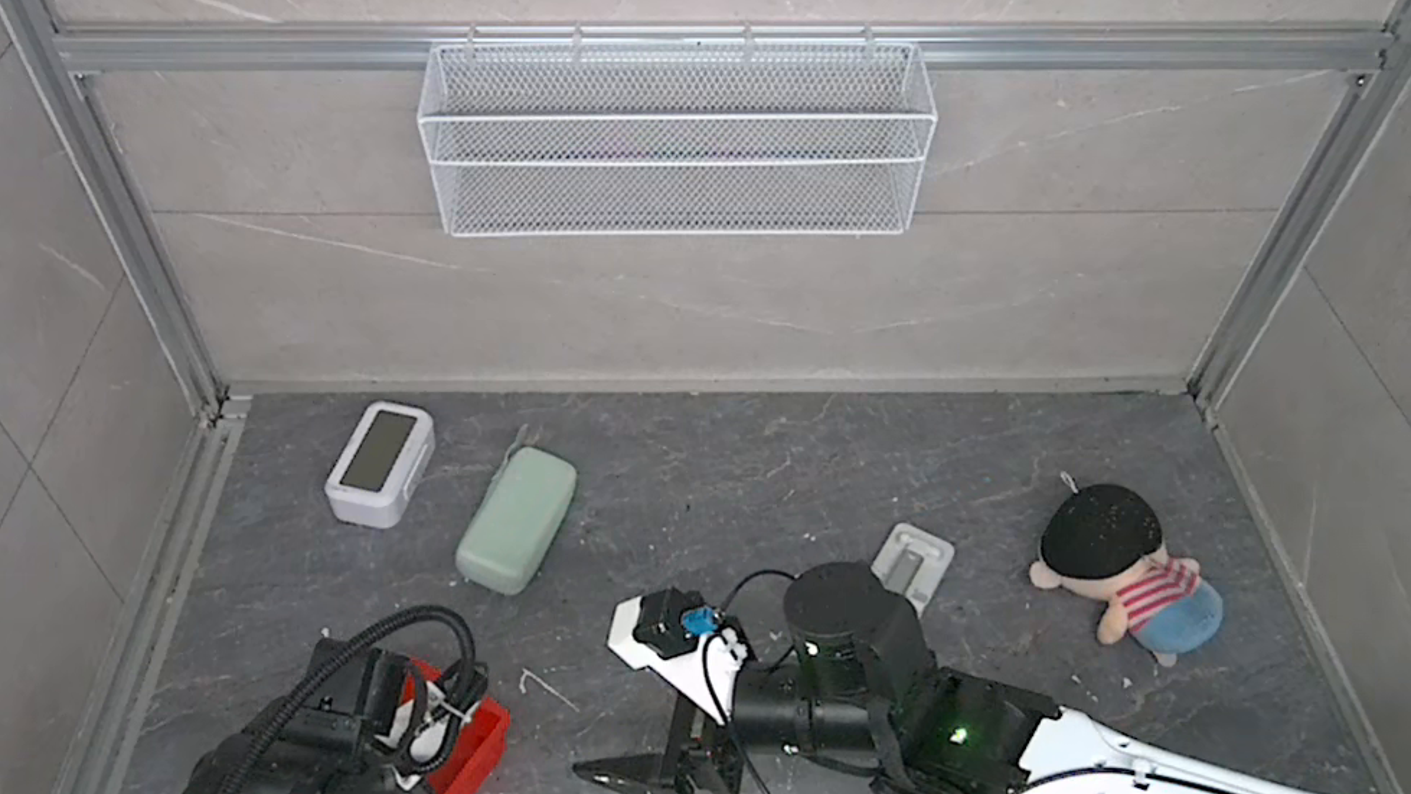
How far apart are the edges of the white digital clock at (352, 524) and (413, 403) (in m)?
0.147
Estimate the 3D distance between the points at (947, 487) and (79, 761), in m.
0.913
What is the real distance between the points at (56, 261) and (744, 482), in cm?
70.6
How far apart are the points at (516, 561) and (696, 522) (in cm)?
20.0
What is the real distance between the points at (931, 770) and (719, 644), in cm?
13.5
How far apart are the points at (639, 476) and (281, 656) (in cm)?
40.9
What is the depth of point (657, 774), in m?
0.618
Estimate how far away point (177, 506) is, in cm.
118.8
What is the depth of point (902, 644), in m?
0.568
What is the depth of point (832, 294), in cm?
117.1
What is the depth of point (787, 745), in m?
0.637
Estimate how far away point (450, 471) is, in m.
1.159
